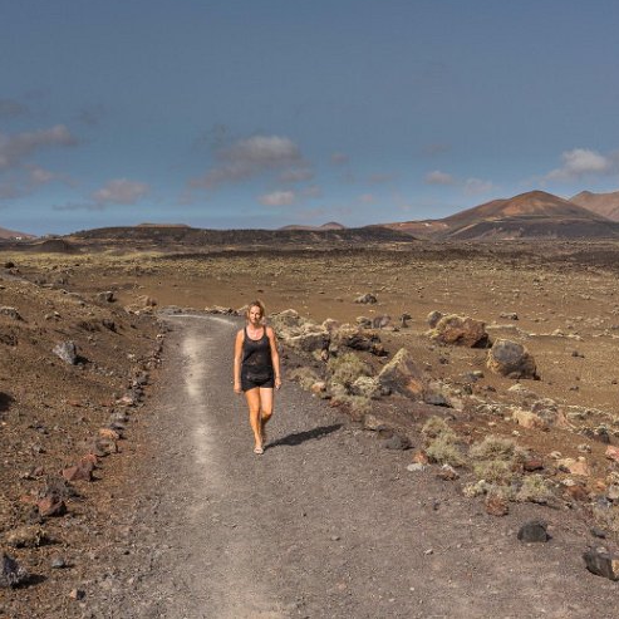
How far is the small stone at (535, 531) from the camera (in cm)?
739.5
